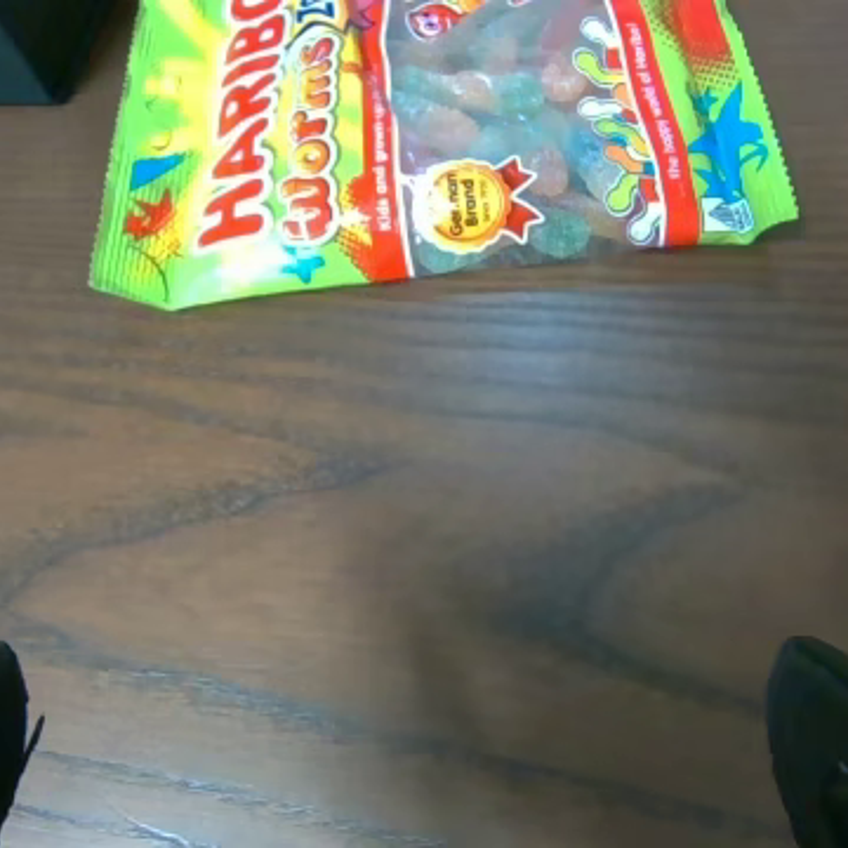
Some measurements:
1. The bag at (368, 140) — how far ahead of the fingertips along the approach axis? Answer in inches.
6 inches
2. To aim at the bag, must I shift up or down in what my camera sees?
up
